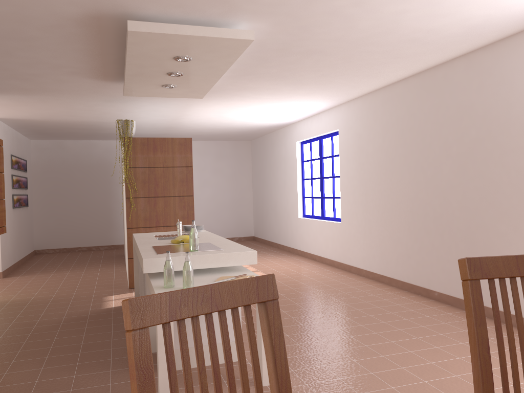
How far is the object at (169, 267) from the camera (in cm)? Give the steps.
Endpoints: (168, 250), (169, 288)
Real size: about 23.7 cm
Size in pixels = sqrt((169 - 168)^2 + (288 - 250)^2) = 38 px
Focal length: about 450 px
Distance = focal length * real size / size in pixels = 450 * 23.7 / 38 = 280.7 cm
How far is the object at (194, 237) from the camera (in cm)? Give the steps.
Endpoints: (192, 220), (194, 251)
Real size: about 23.6 cm
Size in pixels = sqrt((194 - 192)^2 + (251 - 220)^2) = 31 px
Distance = focal length * real size / size in pixels = 450 * 23.6 / 31 = 342.6 cm
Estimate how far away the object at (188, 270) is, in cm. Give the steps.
Endpoints: (187, 251), (188, 287)
Real size: about 22.6 cm
Size in pixels = sqrt((188 - 187)^2 + (287 - 251)^2) = 36 px
Distance = focal length * real size / size in pixels = 450 * 22.6 / 36 = 282.5 cm
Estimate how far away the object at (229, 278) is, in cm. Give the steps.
Endpoints: (215, 280), (251, 275)
Real size: about 24.3 cm
Size in pixels = sqrt((251 - 215)^2 + (280 - 275)^2) = 36 px
Distance = focal length * real size / size in pixels = 450 * 24.3 / 36 = 303.8 cm
